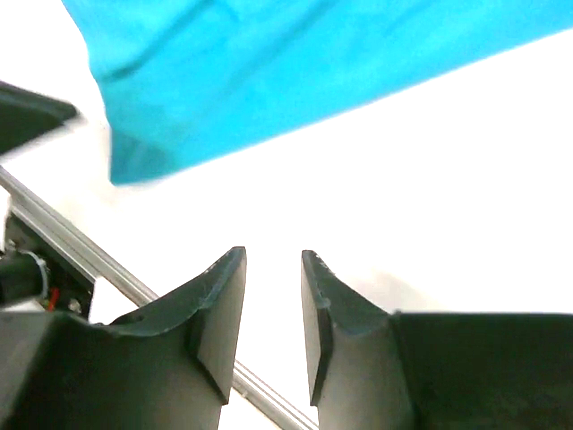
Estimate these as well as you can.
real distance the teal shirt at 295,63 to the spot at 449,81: 10.8 cm
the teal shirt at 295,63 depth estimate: 25.7 cm
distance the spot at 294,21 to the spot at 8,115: 20.4 cm
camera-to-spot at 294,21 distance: 25.2 cm
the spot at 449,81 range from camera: 21.3 cm
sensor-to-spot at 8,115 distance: 22.7 cm
